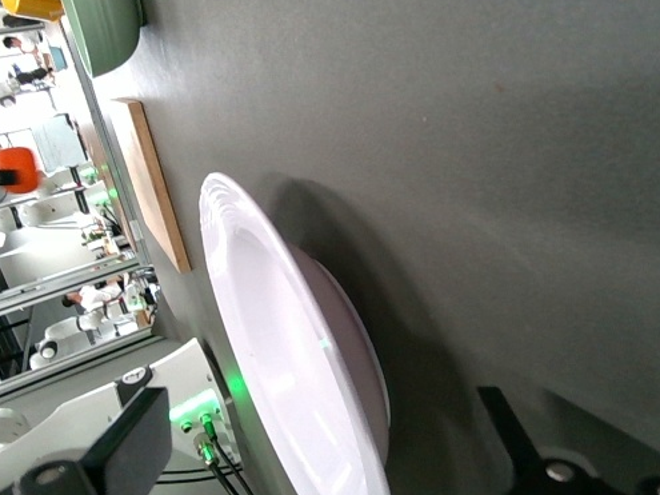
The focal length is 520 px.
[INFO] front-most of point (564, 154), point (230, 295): Point (564, 154).
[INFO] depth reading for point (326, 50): 7 in.
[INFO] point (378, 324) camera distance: 9 in.
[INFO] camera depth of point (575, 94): 4 in.
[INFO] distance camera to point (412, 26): 6 in.
